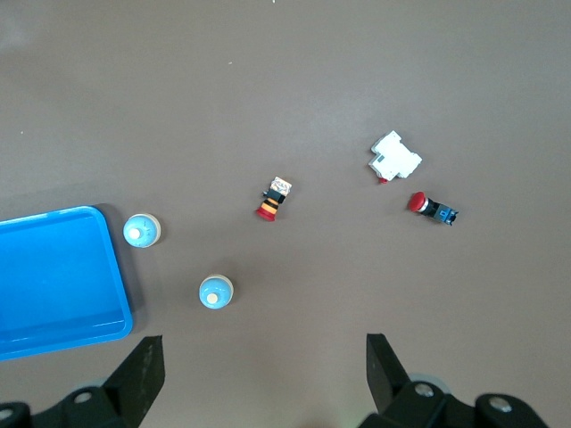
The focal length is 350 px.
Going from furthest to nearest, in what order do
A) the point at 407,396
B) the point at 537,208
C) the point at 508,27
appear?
the point at 537,208
the point at 508,27
the point at 407,396

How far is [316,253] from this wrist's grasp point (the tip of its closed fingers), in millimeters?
502

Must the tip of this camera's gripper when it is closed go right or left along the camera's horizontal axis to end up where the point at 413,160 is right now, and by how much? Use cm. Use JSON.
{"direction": "right", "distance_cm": 23.0}

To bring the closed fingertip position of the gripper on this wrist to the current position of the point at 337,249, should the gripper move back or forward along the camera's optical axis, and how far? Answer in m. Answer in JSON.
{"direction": "forward", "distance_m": 0.496}

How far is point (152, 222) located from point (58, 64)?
0.33 m

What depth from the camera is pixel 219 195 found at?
647mm

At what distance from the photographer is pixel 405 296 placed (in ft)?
2.20

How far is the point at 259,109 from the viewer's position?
62.3 cm

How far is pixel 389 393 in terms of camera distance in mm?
115

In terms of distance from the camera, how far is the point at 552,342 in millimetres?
681

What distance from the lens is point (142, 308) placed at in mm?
681

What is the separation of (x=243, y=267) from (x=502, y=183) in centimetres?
51.2

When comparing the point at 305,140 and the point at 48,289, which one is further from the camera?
the point at 48,289

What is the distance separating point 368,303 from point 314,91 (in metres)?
0.41

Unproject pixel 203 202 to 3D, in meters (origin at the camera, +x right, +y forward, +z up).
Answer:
(-0.157, 0.649, 0.024)

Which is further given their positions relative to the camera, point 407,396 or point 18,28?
point 18,28

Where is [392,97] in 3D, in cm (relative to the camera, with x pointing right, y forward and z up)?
(18.8, 61.7, 21.2)

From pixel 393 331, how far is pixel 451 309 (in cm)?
11.9

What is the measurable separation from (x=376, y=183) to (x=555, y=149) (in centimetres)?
33.3

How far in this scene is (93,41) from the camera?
610 millimetres

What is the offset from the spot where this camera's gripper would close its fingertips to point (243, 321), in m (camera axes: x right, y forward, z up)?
(-0.077, 0.519, -0.150)

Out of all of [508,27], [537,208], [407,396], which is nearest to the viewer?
[407,396]

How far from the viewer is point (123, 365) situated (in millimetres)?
123

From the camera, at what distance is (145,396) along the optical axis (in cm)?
13.1

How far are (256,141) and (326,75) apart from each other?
0.17m

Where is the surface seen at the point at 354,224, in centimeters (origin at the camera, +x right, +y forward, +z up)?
(12.6, 65.2, -1.7)
